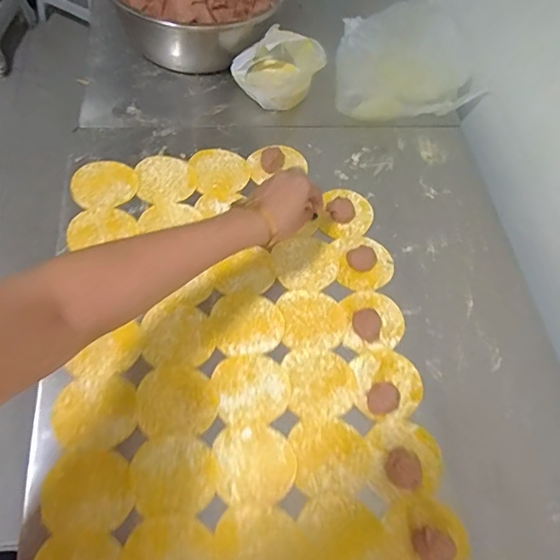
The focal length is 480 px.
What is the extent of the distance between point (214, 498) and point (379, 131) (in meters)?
0.562

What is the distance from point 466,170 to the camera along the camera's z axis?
2.445 feet

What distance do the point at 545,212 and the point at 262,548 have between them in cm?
68.9

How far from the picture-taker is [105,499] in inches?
18.87

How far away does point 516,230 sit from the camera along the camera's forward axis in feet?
2.850

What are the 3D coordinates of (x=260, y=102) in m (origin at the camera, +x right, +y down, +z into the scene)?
(-0.031, -0.275, 0.729)

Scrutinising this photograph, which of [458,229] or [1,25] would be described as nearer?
[458,229]

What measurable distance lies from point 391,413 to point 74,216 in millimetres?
458

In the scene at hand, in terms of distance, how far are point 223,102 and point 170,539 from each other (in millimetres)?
588

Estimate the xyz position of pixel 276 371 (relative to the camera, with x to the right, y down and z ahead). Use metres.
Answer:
(-0.005, 0.102, 0.563)

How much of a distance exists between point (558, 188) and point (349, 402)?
0.545 meters

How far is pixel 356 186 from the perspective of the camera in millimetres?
701

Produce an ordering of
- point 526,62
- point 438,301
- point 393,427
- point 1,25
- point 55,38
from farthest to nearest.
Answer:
1. point 55,38
2. point 1,25
3. point 526,62
4. point 438,301
5. point 393,427

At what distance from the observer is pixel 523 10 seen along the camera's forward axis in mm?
751

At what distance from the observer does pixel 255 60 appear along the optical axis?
0.732 meters

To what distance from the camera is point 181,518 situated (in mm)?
485

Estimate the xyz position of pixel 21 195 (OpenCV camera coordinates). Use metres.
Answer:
(-1.153, -0.377, 2.067)

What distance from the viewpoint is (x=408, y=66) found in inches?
31.76

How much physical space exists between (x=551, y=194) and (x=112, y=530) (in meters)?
0.801

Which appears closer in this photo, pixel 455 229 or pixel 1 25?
pixel 455 229

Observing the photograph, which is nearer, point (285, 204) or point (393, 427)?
point (285, 204)

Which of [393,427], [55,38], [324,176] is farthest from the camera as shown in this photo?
[55,38]

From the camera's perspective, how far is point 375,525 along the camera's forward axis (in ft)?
1.666
